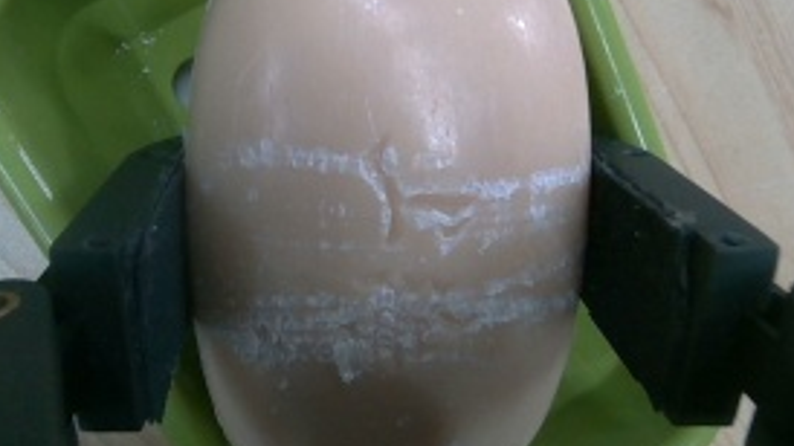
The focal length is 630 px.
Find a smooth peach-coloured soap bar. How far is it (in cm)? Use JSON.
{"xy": [389, 111], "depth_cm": 7.1}
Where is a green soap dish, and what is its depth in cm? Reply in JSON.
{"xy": [70, 24], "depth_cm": 10.5}
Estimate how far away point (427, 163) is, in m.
0.071
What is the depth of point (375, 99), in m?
0.071
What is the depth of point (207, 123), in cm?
7.9
